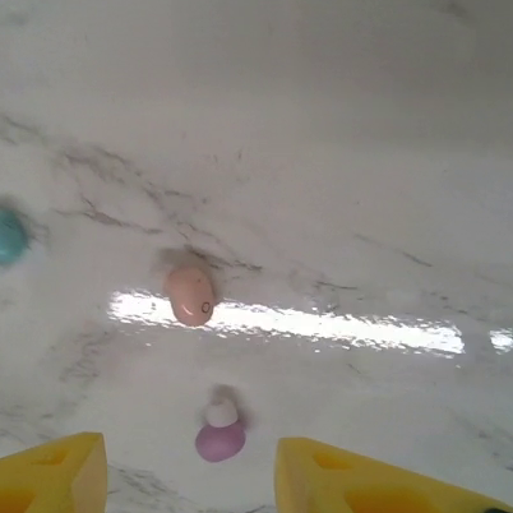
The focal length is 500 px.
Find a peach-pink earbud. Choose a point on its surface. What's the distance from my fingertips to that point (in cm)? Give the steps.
Where the fingertips would meet: pixel (196, 451), depth ≈ 9.4 cm
Peach-pink earbud: pixel (189, 292), depth ≈ 17.8 cm
Forward = object depth - fingertip depth = 17.8 - 9.4 = 8.4 cm
Right of the fingertips ≈ -0.2 cm
Down from the fingertips ≈ -2.4 cm
Straight-line distance = √(forward² + right² + down²) = √(8.4² + (-0.2)² + (-2.4)²) = 8.7 cm
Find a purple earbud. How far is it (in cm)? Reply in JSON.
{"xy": [221, 438], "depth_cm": 19.4}
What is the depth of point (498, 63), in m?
0.13
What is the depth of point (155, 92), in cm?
16.8
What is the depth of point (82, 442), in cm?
8.5
